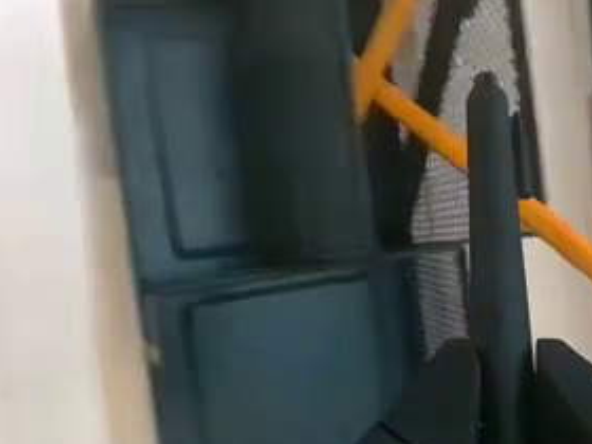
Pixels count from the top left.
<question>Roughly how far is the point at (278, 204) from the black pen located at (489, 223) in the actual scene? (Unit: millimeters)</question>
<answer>135 mm.</answer>
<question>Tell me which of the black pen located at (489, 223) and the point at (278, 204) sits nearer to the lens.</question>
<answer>The black pen located at (489, 223).</answer>
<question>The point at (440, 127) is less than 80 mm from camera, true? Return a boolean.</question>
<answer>False</answer>
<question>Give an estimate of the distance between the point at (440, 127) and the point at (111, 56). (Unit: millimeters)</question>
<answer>117 mm.</answer>
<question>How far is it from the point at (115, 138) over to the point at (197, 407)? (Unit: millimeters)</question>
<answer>97 mm.</answer>
